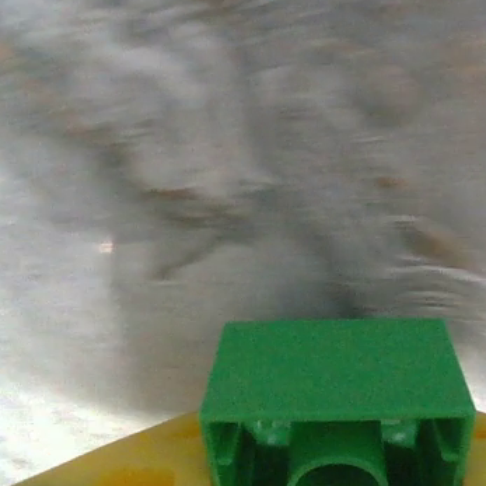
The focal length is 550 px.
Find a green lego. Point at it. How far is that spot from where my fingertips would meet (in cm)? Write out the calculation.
Where the fingertips would meet: pixel (333, 438), depth ≈ 9.3 cm
Green lego: pixel (336, 420), depth ≈ 7.4 cm
Forward = object depth − fingertip depth = 7.4 − 9.3 = -1.9 cm
Right of the fingertips ≈ 0.0 cm
Down from the fingertips ≈ -0.9 cm
Straight-line distance = √(forward² + right² + down²) = √((-1.9)² + 0.0² + (-0.9)²) = 2.1 cm
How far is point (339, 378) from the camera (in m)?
0.071
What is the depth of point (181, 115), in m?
0.074
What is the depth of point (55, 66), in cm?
7.0
